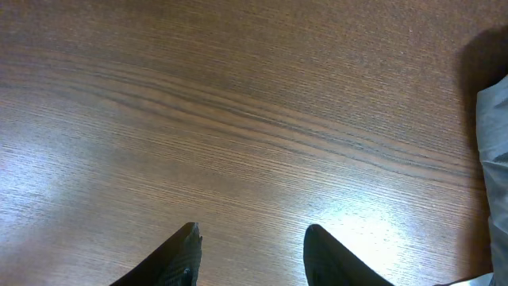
Report the grey garment @ x=493, y=96's offset above or below the gripper's aim line in the end effector's frame. Answer: up by 21 mm
Checking alignment with the grey garment @ x=493, y=96: does the arm go left or right? Answer: right
would 60 mm of forward travel leave the gripper short of the grey garment @ x=493, y=96 Answer: yes
